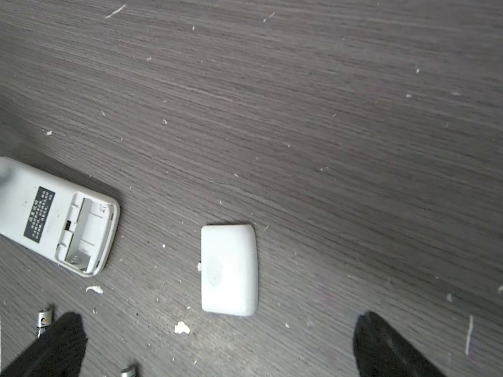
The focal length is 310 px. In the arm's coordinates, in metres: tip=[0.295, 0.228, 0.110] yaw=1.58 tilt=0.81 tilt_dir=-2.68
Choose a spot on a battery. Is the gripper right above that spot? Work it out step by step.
Battery: at (128, 376)
Where the gripper would land: (287, 283)
Error right in the picture ≈ -0.105 m
Error up in the picture ≈ -0.058 m
Picture right, in the arm's axes = (cos(yaw), sin(yaw)) = (cos(1.58), sin(1.58)) = (-0.009, 1.000)
Picture up, in the arm's axes = (-sin(yaw), cos(yaw)) = (-1.000, -0.009)
Move = error right × picture right + error up × picture up = -0.105 × (-0.009, 1.000) + (-0.058) × (-1.000, -0.009) = (0.059, -0.104) m
Target = tip + move = (0.295, 0.228) + (0.059, -0.104) = (0.354, 0.124) m
Distance to move = √(0.059² + (-0.104)²) = 0.120 m
Lined up (within 0.02 m)? 0.120 ≥ 0.02, so no
